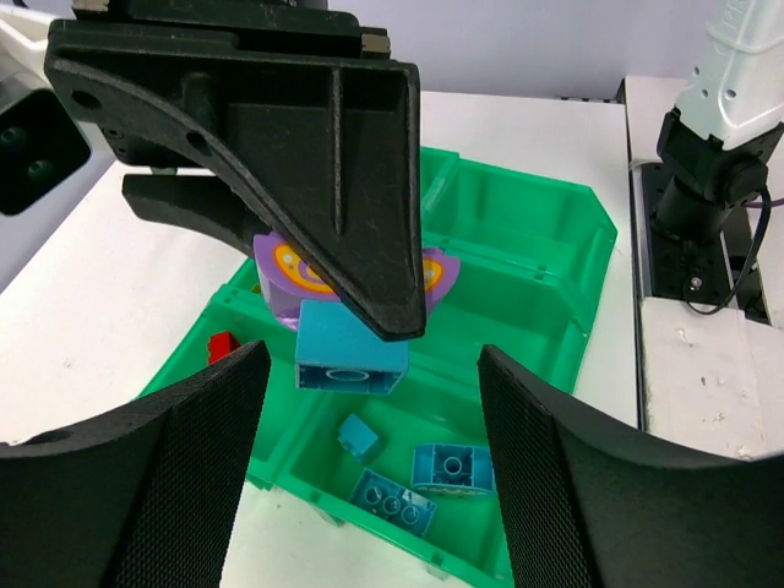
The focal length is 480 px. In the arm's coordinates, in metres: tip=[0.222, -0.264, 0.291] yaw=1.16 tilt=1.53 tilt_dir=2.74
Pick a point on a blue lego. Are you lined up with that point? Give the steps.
Blue lego: at (341, 355)
Spot straight below the gripper: (371, 354)
Gap right in the image ≈ -0.006 m
Gap up in the image ≈ -0.009 m
Image right, in the arm's axes = (cos(yaw), sin(yaw)) = (cos(1.16), sin(1.16)) = (0.399, 0.917)
Image up, in the arm's axes = (-sin(yaw), cos(yaw)) = (-0.917, 0.399)
Move = gap right × image right + gap up × image up = -0.006 × (0.399, 0.917) + (-0.009) × (-0.917, 0.399) = (0.006, -0.009) m
Target = tip + move = (0.222, -0.264) + (0.006, -0.009) = (0.228, -0.273) m
Length of the move = √(0.006² + (-0.009)²) = 0.011 m
Lined up (within 0.02 m)? 0.011 < 0.02, so yes
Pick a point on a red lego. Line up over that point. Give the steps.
Red lego: at (222, 343)
Spot straight below the gripper: (371, 354)
Gap right in the image ≈ -0.181 m
Gap up in the image ≈ 0.159 m
Image right, in the arm's axes = (cos(yaw), sin(yaw)) = (cos(1.16), sin(1.16)) = (0.399, 0.917)
Image up, in the arm's axes = (-sin(yaw), cos(yaw)) = (-0.917, 0.399)
Move = gap right × image right + gap up × image up = -0.181 × (0.399, 0.917) + 0.159 × (-0.917, 0.399) = (-0.218, -0.103) m
Target = tip + move = (0.222, -0.264) + (-0.218, -0.103) = (0.004, -0.367) m
Length of the move = √((-0.218)² + (-0.103)²) = 0.241 m
Lined up before the move (within 0.02 m)? 0.241 ≥ 0.02, so no
